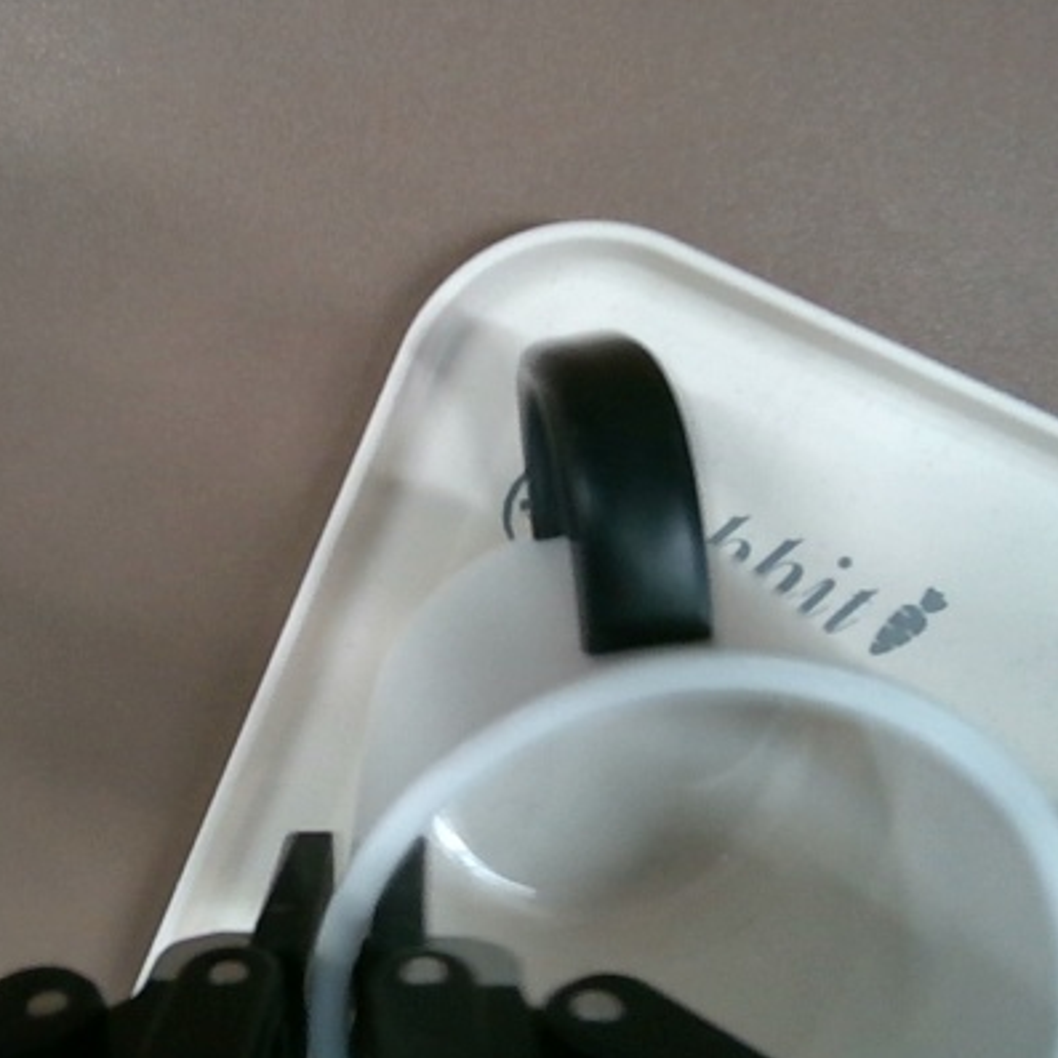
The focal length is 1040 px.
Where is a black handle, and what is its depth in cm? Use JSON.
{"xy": [611, 483], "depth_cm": 11.8}
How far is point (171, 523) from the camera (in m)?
0.20
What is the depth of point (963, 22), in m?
0.17
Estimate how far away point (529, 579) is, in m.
0.16
